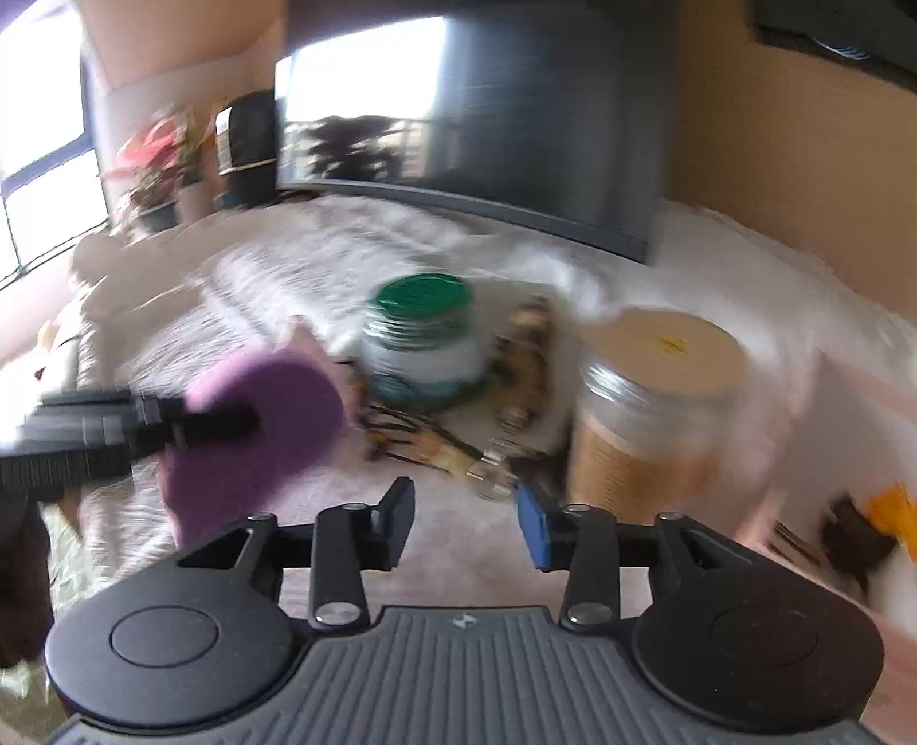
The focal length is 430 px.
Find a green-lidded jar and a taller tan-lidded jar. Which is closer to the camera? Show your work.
Green-lidded jar: at (424, 358), depth ≈ 25.5 cm
Taller tan-lidded jar: at (663, 376), depth ≈ 15.7 cm
Comparison: 15.7 < 25.5
Closer to the camera: taller tan-lidded jar
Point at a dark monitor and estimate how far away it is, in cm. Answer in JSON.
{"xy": [530, 114], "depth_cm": 31.7}
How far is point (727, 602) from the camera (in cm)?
5.1
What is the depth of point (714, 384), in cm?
14.9
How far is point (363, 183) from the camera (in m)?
0.541
